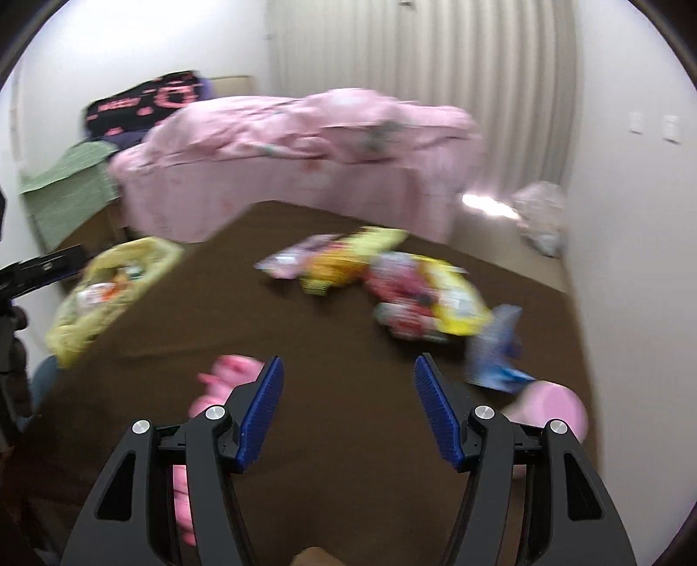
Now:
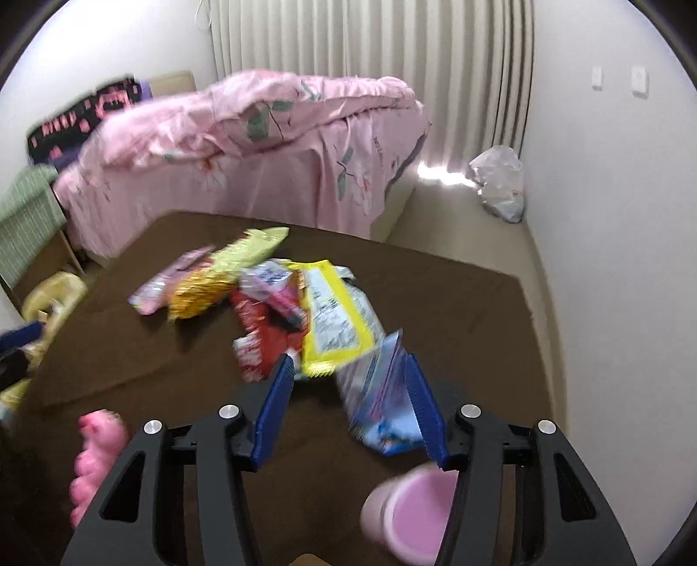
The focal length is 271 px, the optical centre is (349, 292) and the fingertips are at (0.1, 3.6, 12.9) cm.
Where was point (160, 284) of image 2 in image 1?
[295, 255]
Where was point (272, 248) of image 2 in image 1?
[398, 243]
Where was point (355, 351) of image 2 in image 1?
[481, 321]
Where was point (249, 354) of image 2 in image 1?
[404, 314]
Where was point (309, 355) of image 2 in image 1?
[448, 320]
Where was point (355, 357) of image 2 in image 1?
[482, 324]
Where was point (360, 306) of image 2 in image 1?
[475, 293]
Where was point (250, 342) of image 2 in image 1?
[402, 306]
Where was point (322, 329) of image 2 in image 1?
[450, 305]
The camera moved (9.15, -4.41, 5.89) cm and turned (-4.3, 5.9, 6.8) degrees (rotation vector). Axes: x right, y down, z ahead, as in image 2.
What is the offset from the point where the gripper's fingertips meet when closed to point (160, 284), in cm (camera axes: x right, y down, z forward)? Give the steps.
In image 1: (295, 255)
Lens distortion: too large to triangulate
Depth by eye ~ 21.7 cm
Right of the camera ~ -18.4 cm
Down from the camera ~ -0.8 cm
From the fingertips = (right, down, depth) - fingertips = (-18.4, -0.8, 21.7) - (0.1, 3.6, 12.9) = (-18.5, -4.4, 8.8) cm
Between the fingers? no
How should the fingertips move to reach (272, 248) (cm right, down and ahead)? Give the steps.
In image 1: (398, 243)
Lens distortion: small
Without the rotation = (398, 243) rotated by (4.3, -5.9, -6.8) degrees = (363, 219)
Shift in x = 363 - 272 = 91 px
Pixels from centre = 363 - 349 = 14 px
Depth = (focal length * move right - pixels from centre * move ahead) / shift = (271 * 9.15 - 14 * 5.89) / 91 = (2479.65 - 82.46) / 91 = 2397.19 / 91 = 26.3 cm
Right of the camera ~ -7.7 cm
Down from the camera ~ -4.4 cm
From the fingertips = (right, down, depth) - fingertips = (-7.7, -4.4, 26.3) - (0.1, 3.6, 12.9) = (-7.8, -8.0, 13.4) cm
Between the fingers? no
